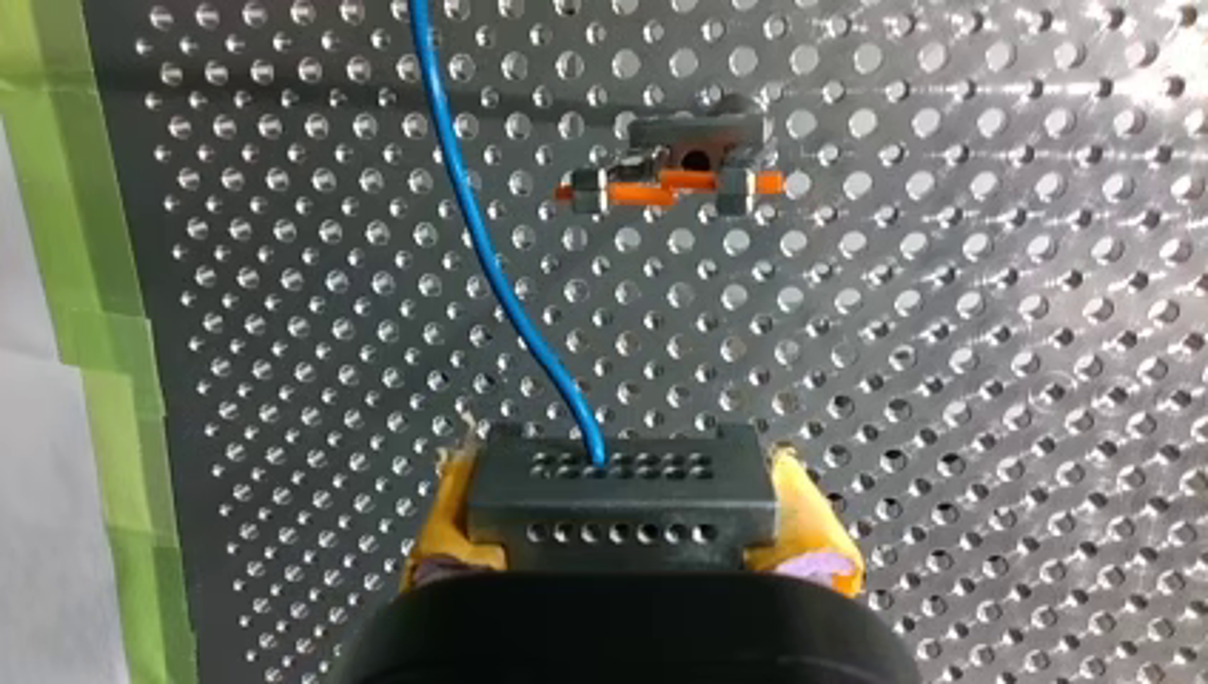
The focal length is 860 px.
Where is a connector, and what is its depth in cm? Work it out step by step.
Pixel: (622, 483)
Opposite edges: (466, 496), (773, 500)
Apparent size = √((773 - 466)² + (500 - 496)²) = 307 px
Actual size ≈ 4.4 cm
Distance = focal length × actual size / apparent size = 860 × 4.4 / 307 = 12.3 cm
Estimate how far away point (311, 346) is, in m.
0.361
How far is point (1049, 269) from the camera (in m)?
0.288
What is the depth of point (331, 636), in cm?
41.1
